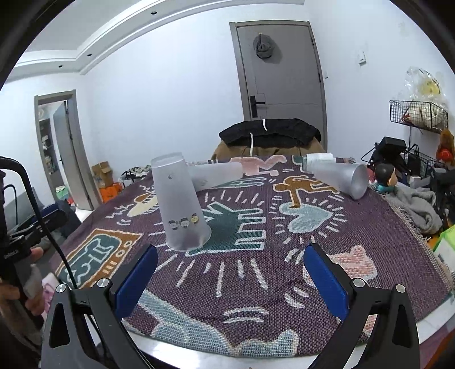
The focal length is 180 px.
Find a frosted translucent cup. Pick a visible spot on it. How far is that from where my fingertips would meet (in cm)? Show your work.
Where the fingertips would meet: at (231, 243), depth: about 12.9 cm
Frosted translucent cup: at (206, 176), depth: about 47.5 cm
Forward = object depth - fingertip depth = 47.5 - 12.9 = 34.6 cm
Right of the fingertips: about -6.7 cm
Down from the fingertips: about -8.9 cm
Distance = sqrt(forward^2 + right^2 + down^2) = sqrt(34.6^2 + (-6.7)^2 + (-8.9)^2) = 36.3 cm
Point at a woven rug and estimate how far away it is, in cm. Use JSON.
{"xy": [241, 295], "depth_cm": 19.1}
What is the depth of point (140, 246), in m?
0.296
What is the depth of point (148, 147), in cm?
200.8
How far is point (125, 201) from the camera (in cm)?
49.3
